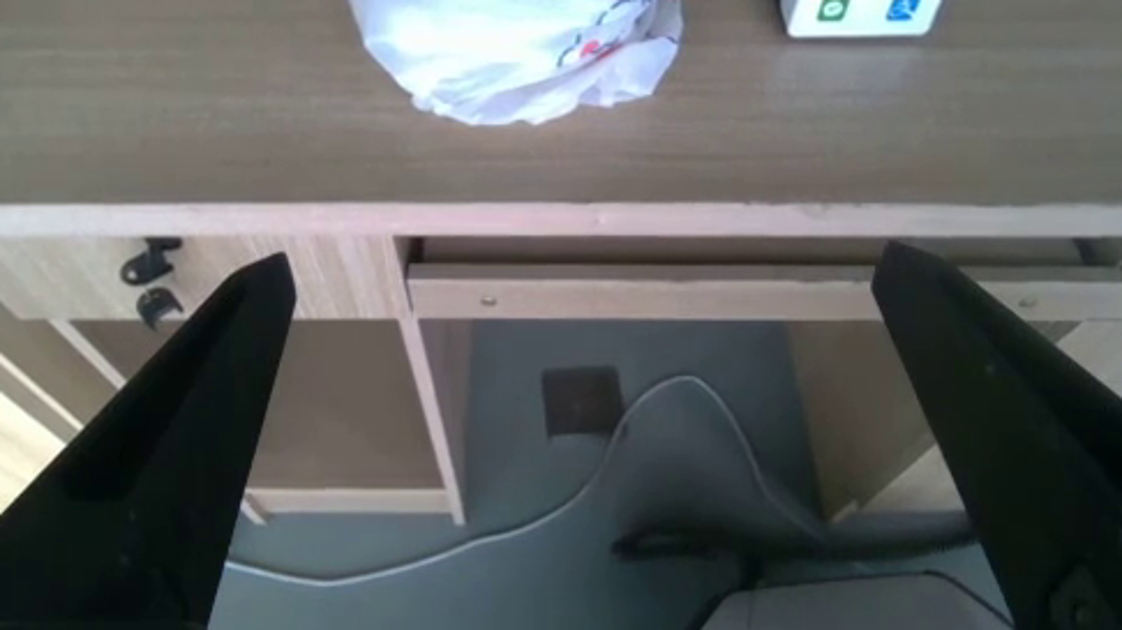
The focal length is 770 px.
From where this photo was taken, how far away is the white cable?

103.5 centimetres from the camera.

